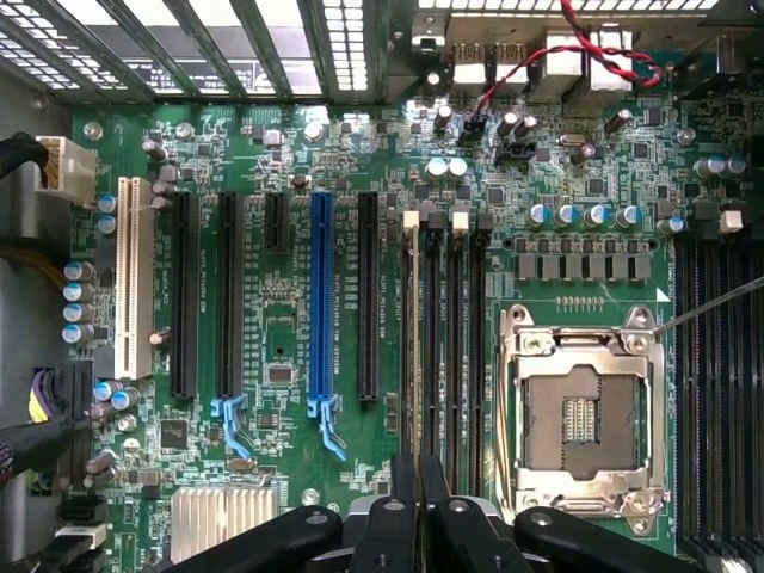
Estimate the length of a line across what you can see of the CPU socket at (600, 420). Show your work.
Real span ≈ 7.8 cm
Endpoints: (497, 419), (664, 421)
Apparent span = √((664 − 497)² + (421 − 419)²) = 167 px
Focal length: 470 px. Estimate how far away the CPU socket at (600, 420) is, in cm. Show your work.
Depth = focal length × real span ÷ apparent span = 470 × 7.8 ÷ 167 = 22.0 cm
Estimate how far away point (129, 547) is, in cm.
20.9
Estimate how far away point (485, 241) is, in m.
0.201
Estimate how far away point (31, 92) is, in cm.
19.8
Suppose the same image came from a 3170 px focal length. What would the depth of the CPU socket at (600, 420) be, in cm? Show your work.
Depth = focal length × real span ÷ apparent span = 3170 × 7.8 ÷ 167 = 148.1 cm
